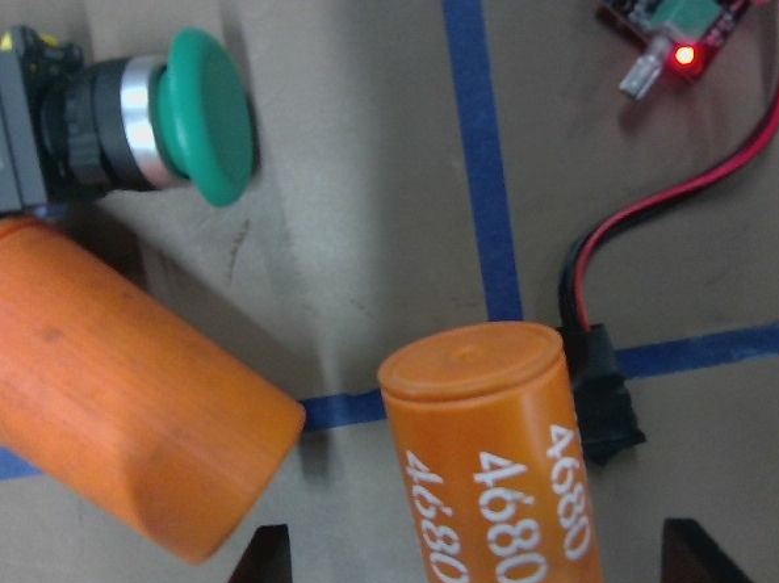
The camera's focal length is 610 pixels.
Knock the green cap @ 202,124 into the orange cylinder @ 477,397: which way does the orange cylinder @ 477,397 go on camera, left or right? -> Right.
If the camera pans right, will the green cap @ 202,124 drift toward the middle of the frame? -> No.
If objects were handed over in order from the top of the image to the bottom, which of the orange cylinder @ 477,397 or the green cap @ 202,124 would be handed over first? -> The green cap.
